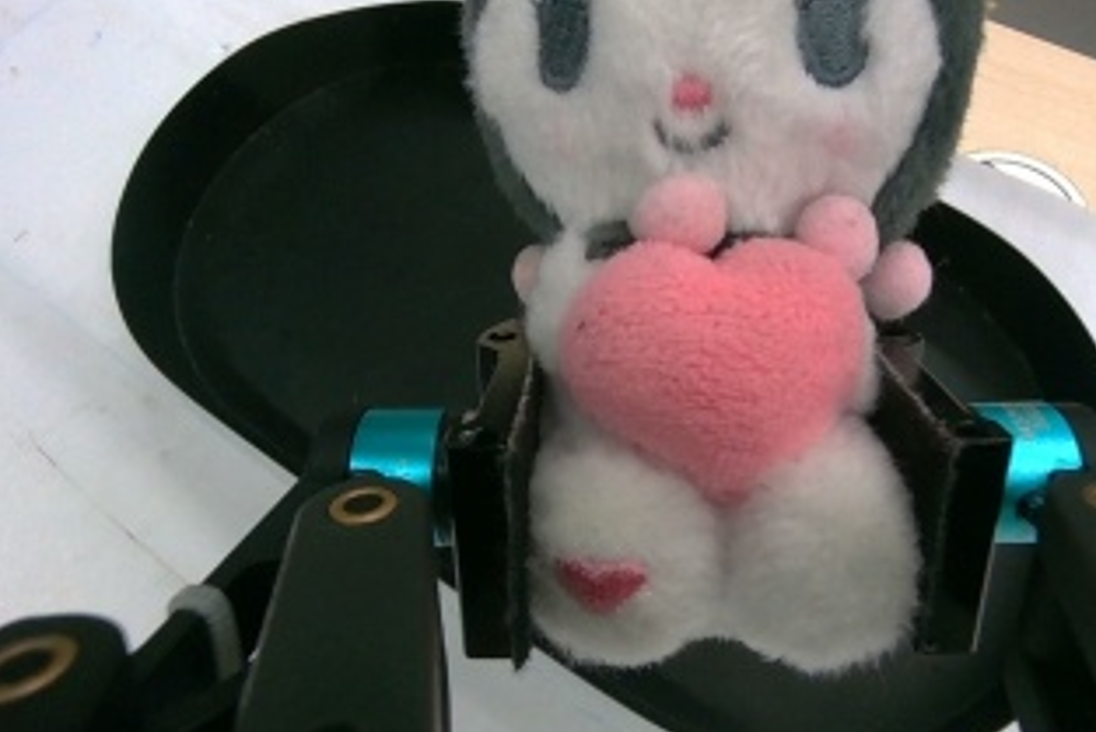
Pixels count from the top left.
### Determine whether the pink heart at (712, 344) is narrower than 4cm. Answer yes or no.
yes

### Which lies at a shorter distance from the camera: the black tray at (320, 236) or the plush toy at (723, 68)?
plush toy

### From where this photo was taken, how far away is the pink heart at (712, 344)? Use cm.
7.2

